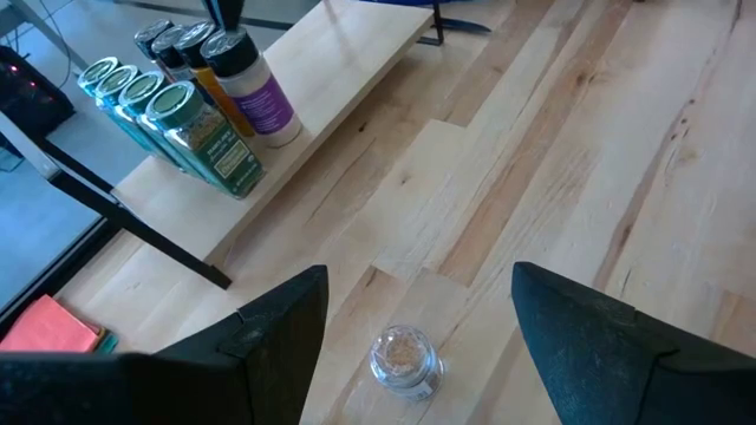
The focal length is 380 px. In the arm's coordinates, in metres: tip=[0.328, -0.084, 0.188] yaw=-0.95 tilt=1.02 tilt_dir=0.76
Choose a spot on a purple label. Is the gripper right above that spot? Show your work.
Purple label: pixel (255, 96)
Spot straight below the gripper: (463, 411)
Gap right in the image ≈ -0.147 m
Gap up in the image ≈ 0.249 m
Image right, in the arm's axes = (cos(yaw), sin(yaw)) = (cos(-0.95), sin(-0.95)) = (0.582, -0.813)
Image up, in the arm's axes = (-sin(yaw), cos(yaw)) = (0.813, 0.582)
Move = gap right · image right + gap up · image up = -0.147 · (0.582, -0.813) + 0.249 · (0.813, 0.582) = (0.117, 0.264) m
New position = tip + move = (0.328, -0.084) + (0.117, 0.264) = (0.445, 0.180) m
Length of the move = √(0.117² + 0.264²) = 0.289 m
Lined up (within 0.02 m)? 0.289 ≥ 0.02, so no
